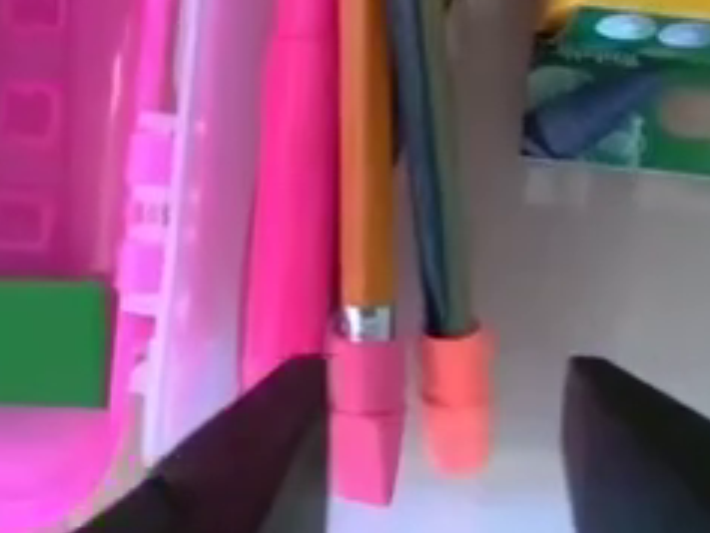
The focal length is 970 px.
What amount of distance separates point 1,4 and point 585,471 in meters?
0.11

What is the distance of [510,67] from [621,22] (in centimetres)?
2.8

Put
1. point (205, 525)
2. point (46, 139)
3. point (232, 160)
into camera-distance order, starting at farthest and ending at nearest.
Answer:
point (46, 139)
point (232, 160)
point (205, 525)

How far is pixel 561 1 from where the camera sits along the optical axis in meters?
0.12

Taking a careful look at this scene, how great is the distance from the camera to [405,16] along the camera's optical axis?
11.9 centimetres

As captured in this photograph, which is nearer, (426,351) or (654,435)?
(654,435)

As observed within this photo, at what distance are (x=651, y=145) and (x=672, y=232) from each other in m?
0.01

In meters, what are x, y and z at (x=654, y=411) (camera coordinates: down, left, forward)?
(0.013, -0.028, 0.090)

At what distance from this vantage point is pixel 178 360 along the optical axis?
0.405 ft

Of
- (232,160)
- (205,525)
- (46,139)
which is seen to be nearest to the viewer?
(205,525)

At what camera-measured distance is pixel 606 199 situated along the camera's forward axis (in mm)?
149

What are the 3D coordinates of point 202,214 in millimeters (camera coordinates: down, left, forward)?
(-7, 19, 122)

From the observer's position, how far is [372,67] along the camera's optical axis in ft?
0.40

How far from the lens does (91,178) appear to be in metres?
0.15

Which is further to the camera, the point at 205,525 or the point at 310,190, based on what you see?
the point at 310,190

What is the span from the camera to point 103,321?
0.480 feet

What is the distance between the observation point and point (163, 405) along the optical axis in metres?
0.12

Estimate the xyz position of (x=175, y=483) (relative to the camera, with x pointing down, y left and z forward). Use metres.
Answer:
(0.016, 0.013, 0.074)

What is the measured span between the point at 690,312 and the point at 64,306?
0.10 m

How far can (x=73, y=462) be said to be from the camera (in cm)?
15.2

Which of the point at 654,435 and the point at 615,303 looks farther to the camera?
the point at 615,303

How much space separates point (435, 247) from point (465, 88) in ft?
0.12
